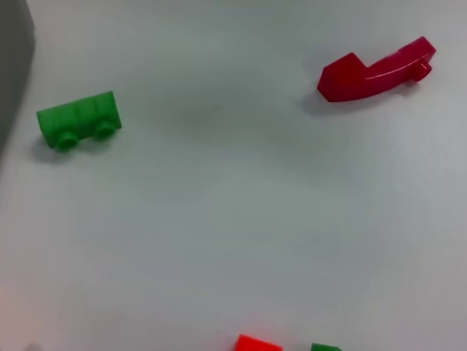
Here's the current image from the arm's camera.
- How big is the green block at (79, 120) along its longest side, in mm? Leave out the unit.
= 31
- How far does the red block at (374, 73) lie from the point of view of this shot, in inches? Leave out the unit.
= 9
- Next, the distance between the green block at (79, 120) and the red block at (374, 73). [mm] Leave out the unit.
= 123
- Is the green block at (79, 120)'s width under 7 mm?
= No
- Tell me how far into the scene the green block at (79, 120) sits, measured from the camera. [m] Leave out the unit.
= 0.23
